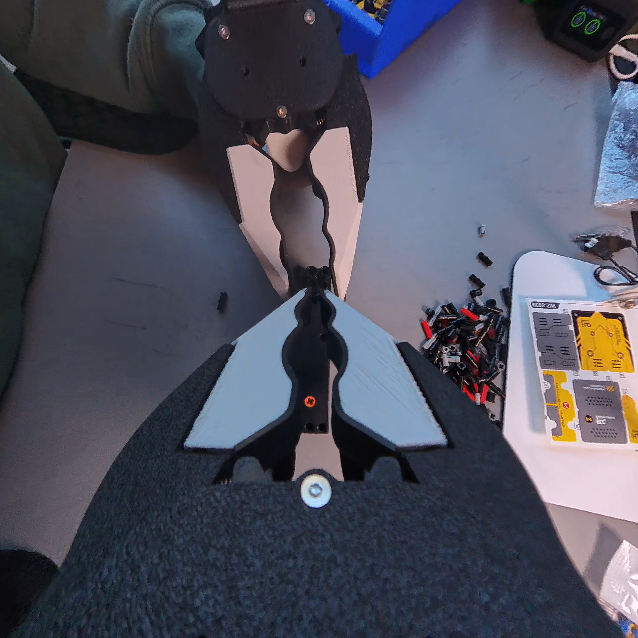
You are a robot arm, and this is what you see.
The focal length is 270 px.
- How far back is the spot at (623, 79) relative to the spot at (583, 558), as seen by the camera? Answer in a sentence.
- The spot at (623, 79) sits deeper in the scene than the spot at (583, 558), by 11.0 centimeters.
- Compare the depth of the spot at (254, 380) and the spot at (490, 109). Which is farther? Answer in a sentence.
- Of the spot at (254, 380) and the spot at (490, 109), the one with the larger depth is the spot at (490, 109).
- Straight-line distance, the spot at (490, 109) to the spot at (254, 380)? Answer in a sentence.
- In the real scene, the spot at (490, 109) and the spot at (254, 380) are separated by 40.3 centimeters, point to point.
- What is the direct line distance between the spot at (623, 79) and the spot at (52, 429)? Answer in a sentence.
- The spot at (52, 429) lies at a distance from the spot at (623, 79) of about 70.2 centimeters.
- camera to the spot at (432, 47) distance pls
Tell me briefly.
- The depth of the spot at (432, 47) is 31.6 centimeters.
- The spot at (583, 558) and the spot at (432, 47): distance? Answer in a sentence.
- The segment joining the spot at (583, 558) and the spot at (432, 47) has a length of 53.1 centimeters.
